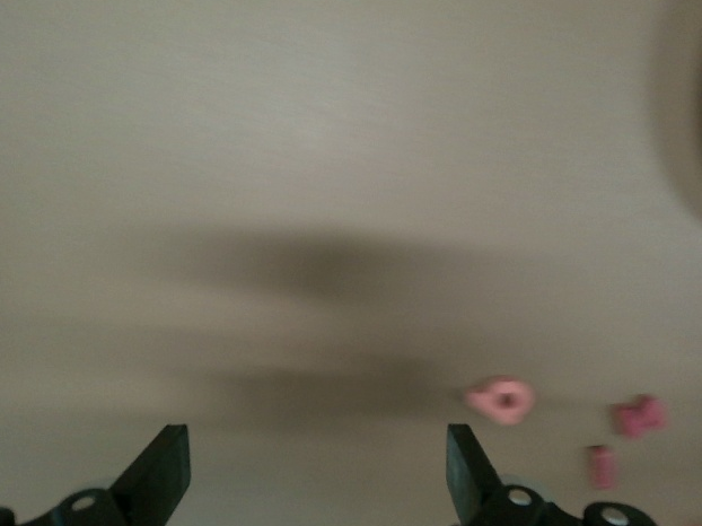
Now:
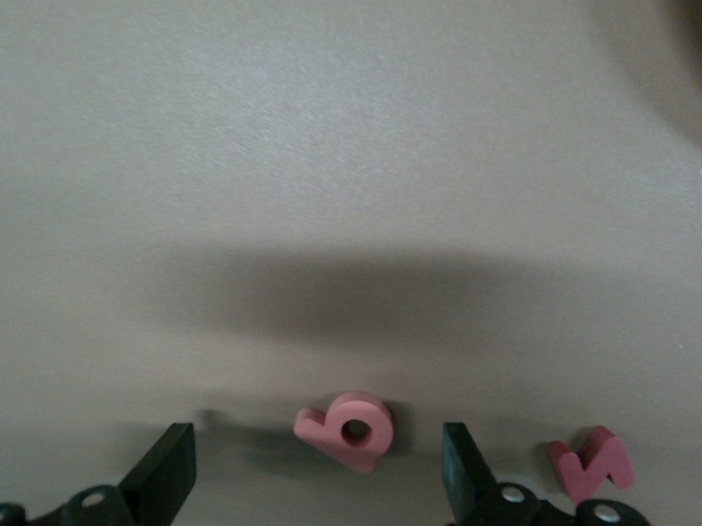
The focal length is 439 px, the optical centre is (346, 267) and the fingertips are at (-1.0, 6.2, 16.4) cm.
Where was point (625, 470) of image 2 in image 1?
[662, 415]
